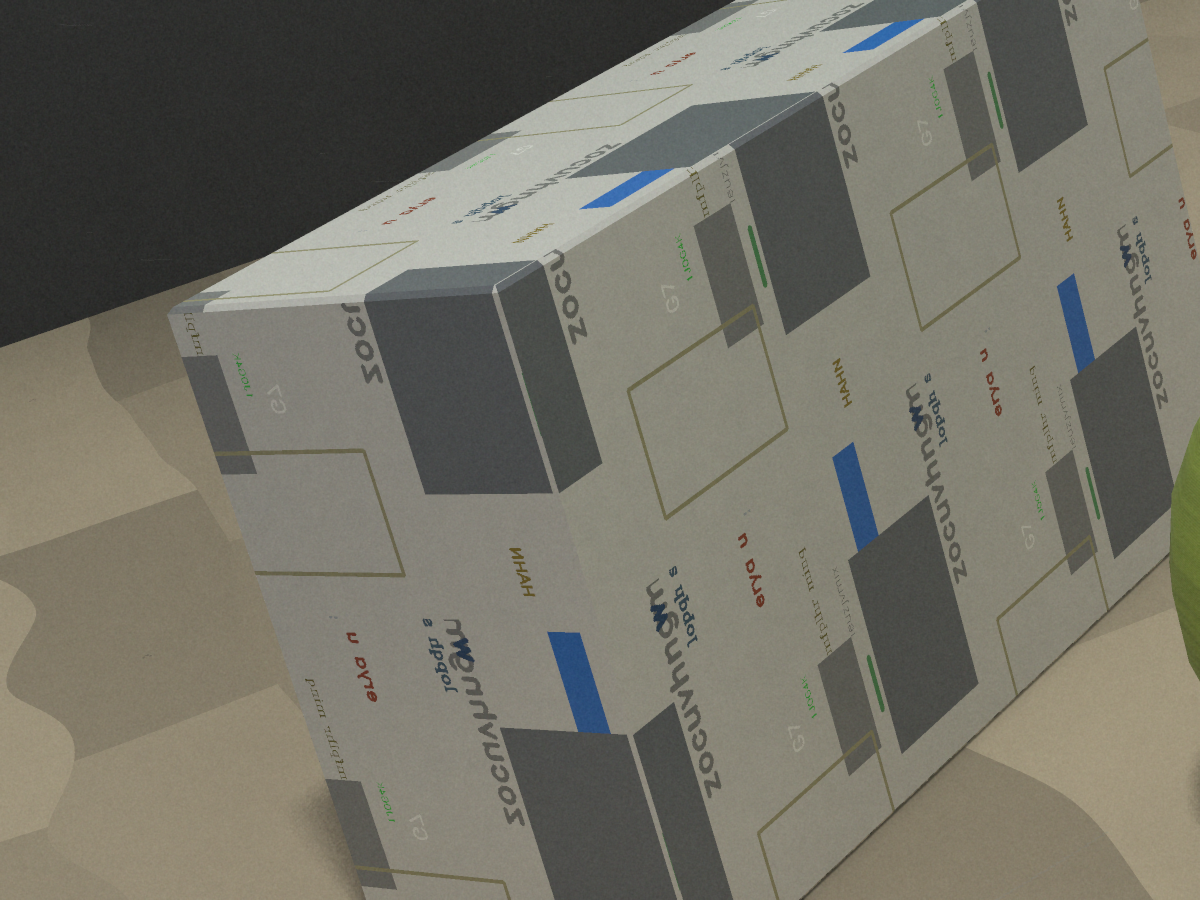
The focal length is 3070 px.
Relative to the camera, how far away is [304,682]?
447mm

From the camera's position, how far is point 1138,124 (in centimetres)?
51.3

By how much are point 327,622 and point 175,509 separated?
277 millimetres

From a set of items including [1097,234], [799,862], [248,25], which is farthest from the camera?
[248,25]

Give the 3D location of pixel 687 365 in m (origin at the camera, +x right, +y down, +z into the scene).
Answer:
(0.012, -0.012, 0.420)

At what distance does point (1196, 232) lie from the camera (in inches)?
27.08

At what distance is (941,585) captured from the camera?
466 millimetres

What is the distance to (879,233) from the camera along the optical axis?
17.92 inches

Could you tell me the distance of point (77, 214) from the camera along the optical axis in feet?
3.000

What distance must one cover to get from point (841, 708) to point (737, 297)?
6.3cm

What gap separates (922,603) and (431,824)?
81 millimetres

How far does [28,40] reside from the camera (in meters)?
0.899

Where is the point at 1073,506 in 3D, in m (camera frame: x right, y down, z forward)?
(0.076, 0.009, 0.495)

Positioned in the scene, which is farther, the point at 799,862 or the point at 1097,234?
the point at 1097,234

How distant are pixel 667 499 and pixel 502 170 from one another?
0.216ft

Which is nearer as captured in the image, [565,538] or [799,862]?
[565,538]

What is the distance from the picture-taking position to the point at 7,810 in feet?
1.836

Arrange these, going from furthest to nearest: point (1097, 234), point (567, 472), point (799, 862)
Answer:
1. point (1097, 234)
2. point (799, 862)
3. point (567, 472)

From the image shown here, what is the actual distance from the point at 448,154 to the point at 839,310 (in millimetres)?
505

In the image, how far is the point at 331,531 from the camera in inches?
16.91

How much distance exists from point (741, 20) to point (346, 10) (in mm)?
426

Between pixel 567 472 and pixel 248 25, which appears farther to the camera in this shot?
pixel 248 25

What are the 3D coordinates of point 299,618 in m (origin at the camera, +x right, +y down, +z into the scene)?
(-0.043, 0.024, 0.442)
